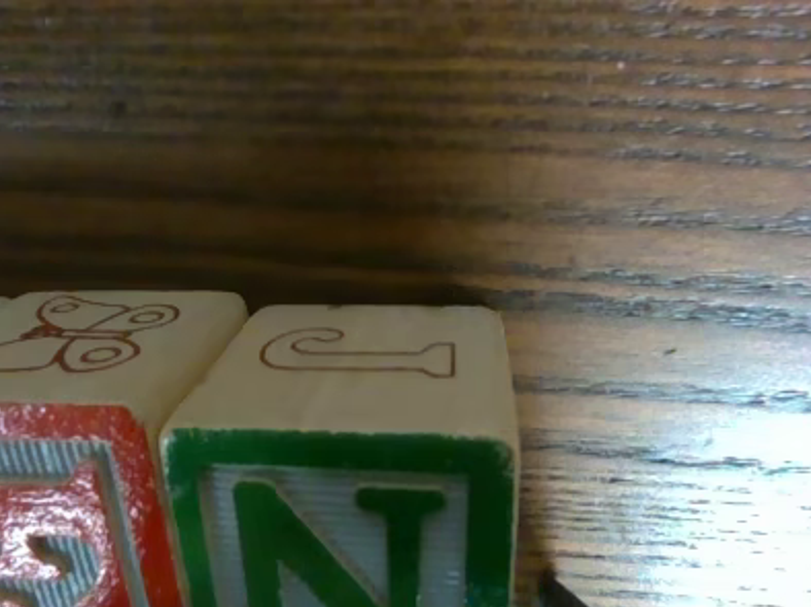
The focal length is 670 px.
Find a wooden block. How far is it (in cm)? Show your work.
Pixel: (340, 439)
Edges: (173, 503), (515, 503)
Size in pixels = 515 - 173 = 342 px
Physical size ≈ 2.8 cm
Distance from the camera = focal length · physical size / size in pixels = 670 · 2.8 / 342 = 5.5 cm
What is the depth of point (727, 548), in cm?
8.8
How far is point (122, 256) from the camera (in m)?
0.083
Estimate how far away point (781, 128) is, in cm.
6.8
